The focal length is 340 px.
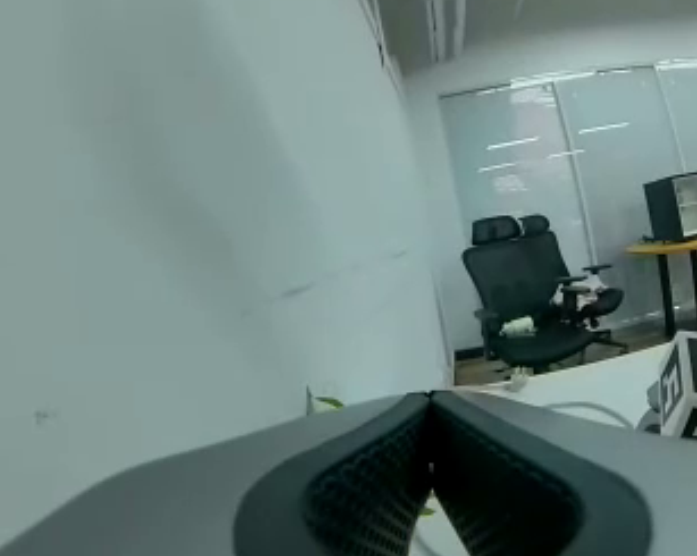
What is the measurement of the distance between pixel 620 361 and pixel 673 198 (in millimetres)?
2079

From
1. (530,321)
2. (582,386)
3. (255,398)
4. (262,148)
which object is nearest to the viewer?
(255,398)

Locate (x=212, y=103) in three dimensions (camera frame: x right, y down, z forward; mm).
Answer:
(-141, -168, 312)

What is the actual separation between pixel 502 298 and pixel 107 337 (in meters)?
2.12

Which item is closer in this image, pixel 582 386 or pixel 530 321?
pixel 582 386

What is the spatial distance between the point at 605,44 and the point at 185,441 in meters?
3.86

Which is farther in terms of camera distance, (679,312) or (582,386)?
(679,312)

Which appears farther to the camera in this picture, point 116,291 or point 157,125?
point 157,125

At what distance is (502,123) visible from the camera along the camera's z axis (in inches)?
102.54

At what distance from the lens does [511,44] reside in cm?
245.0

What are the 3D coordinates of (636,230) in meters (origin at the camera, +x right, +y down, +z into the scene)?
(2.528, -0.367, 2.339)

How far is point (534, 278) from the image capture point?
2.11m

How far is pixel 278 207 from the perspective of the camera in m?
0.42

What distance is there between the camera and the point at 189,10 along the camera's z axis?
0.27 meters

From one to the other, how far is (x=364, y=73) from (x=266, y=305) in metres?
1.06

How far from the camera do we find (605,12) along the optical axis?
2081 mm

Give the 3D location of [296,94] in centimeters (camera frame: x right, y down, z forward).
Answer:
(-9.4, -29.4, 51.3)

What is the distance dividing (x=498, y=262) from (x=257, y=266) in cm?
202.0

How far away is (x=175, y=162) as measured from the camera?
26.3 cm

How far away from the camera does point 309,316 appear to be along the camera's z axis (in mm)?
457

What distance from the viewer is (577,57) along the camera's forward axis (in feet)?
7.47

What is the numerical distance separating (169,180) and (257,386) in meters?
0.19

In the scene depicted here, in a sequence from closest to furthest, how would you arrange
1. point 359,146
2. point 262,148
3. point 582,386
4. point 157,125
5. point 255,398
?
1. point 157,125
2. point 255,398
3. point 262,148
4. point 582,386
5. point 359,146
